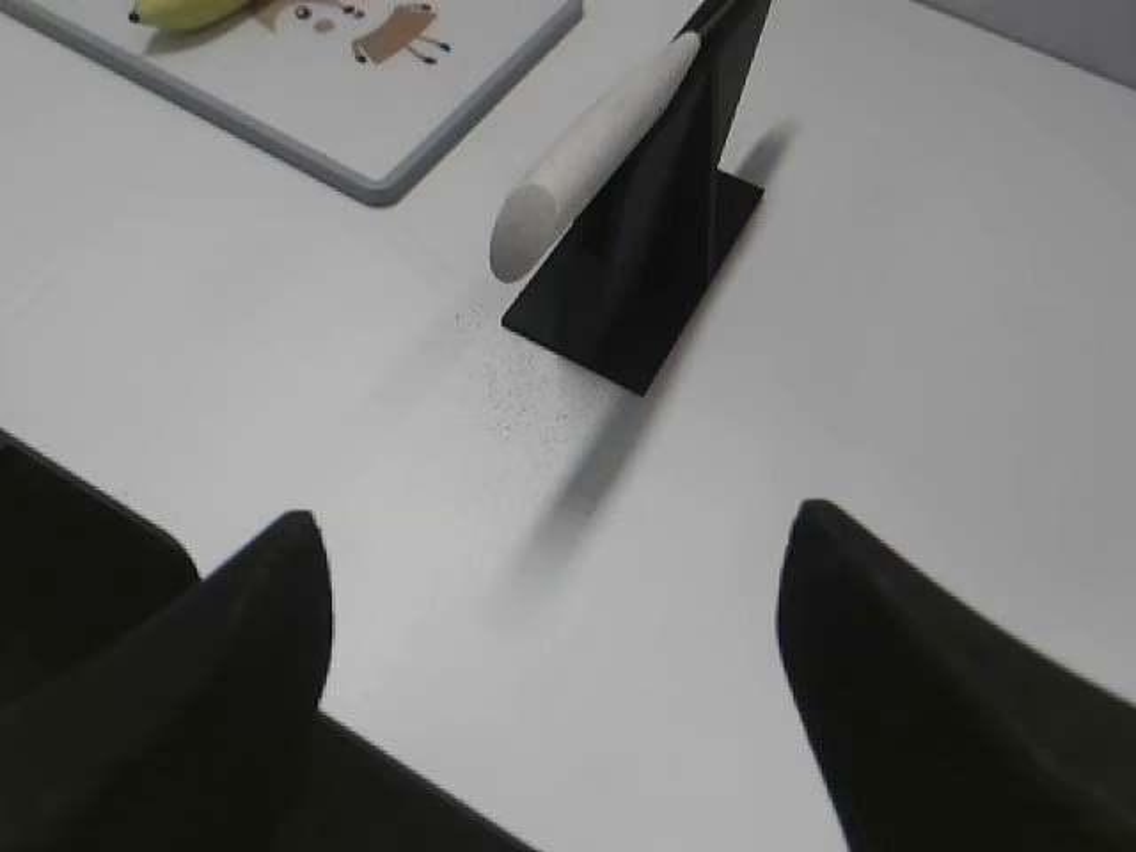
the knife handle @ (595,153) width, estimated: 2.1 cm
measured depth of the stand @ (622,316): 42.1 cm
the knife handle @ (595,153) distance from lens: 27.8 cm
